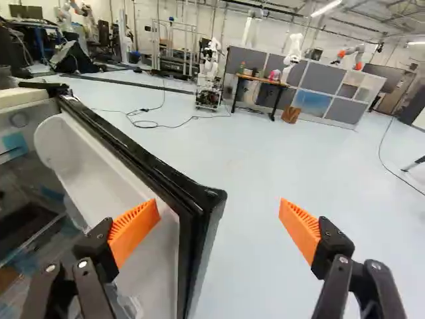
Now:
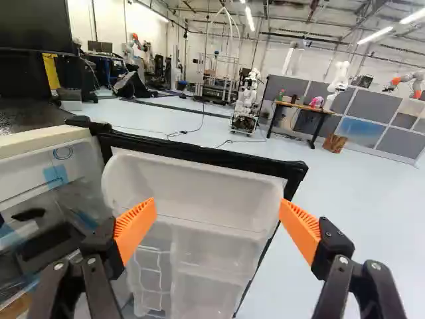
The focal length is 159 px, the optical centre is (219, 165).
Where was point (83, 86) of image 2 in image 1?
[12, 61]
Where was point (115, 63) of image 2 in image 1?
[49, 32]
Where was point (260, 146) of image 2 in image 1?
[225, 121]
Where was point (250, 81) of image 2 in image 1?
[210, 52]
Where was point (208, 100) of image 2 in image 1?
[168, 74]
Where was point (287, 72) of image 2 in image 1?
[247, 43]
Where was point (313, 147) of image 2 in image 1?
[273, 119]
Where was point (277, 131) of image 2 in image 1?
[241, 105]
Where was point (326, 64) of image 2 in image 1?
[283, 36]
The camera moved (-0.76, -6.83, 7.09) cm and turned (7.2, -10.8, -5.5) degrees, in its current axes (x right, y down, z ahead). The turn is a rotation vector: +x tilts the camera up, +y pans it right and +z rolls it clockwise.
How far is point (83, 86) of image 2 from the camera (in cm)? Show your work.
Same point in image 1: (12, 61)
Lens distortion: too large to triangulate
Depth by eye ≈ 337.6 cm
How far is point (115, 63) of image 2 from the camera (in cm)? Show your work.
Same point in image 1: (49, 32)
Lens distortion: too large to triangulate
Depth by eye ≈ 537.4 cm
